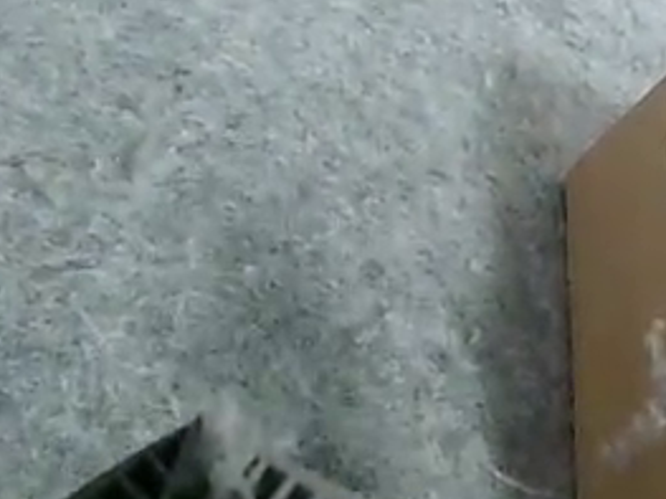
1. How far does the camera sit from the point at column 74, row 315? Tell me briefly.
23.6 cm or so.
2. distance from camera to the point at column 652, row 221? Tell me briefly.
The camera is 28.7 cm from the point at column 652, row 221.
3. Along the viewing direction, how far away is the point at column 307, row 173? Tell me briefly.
Depth: 29.0 cm.
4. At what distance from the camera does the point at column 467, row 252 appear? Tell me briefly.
30.3 cm from the camera.
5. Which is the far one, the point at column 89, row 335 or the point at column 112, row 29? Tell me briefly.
My answer is the point at column 112, row 29.
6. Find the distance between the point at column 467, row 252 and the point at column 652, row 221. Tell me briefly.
roughly 4.7 cm
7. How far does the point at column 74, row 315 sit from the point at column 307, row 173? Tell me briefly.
Around 7.9 cm, point to point.
